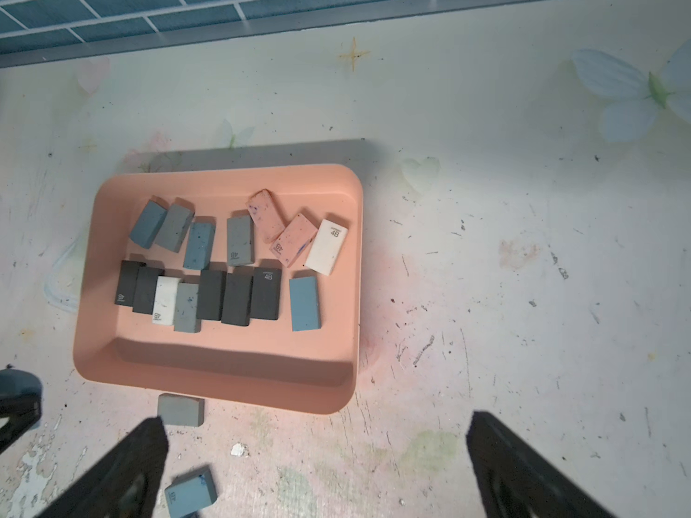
Operator: wondering how long the shallow salmon-pink plastic storage box at (263, 363) is
Use a full sentence.
Robot: End to end, the shallow salmon-pink plastic storage box at (263, 363) spans about 275 mm.
Operator: Estimate the camera's range to the shallow salmon-pink plastic storage box at (263, 363). Use a full sentence.
Robot: Looking through the camera, the shallow salmon-pink plastic storage box at (263, 363) is about 296 mm away.
Operator: Depth of the black eraser at (266, 280) from the viewer? Use a full sentence.
Robot: The black eraser at (266, 280) is at a depth of 295 mm.
